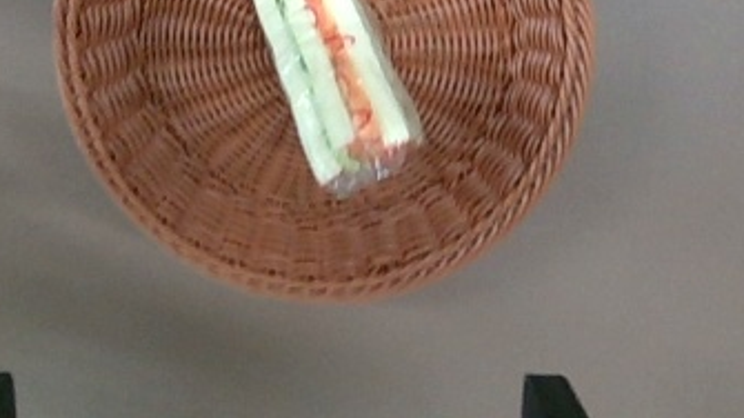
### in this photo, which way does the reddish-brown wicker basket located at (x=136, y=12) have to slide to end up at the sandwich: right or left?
right

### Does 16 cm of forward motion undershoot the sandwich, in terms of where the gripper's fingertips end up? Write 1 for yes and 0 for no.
1

